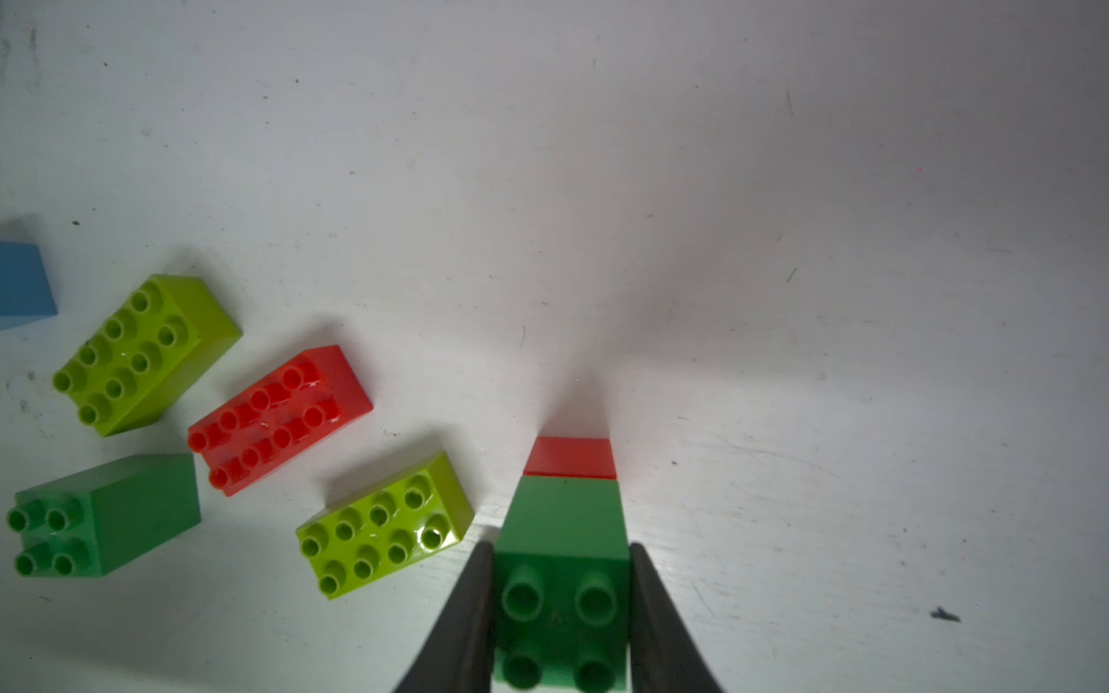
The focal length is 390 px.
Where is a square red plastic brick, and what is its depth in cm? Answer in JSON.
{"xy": [309, 398], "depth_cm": 15.8}
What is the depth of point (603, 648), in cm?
7.8
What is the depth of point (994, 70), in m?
0.146
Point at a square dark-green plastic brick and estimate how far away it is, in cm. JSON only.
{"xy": [564, 559], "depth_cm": 7.9}
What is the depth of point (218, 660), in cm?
19.1
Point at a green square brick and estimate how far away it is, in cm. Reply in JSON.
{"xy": [152, 350], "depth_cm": 15.7}
